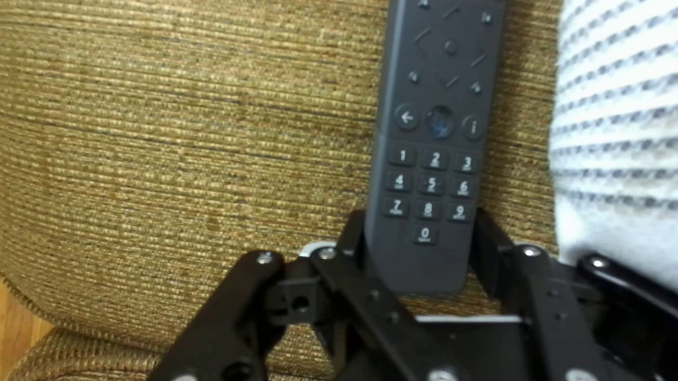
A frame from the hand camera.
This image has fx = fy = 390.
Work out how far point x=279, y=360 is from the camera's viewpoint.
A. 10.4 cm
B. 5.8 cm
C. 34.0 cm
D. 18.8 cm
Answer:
D.
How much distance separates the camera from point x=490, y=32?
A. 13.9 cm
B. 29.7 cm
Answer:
A.
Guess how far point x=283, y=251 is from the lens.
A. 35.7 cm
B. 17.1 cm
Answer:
B.
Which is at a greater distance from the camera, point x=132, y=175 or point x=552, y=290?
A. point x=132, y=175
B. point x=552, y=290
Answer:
A.
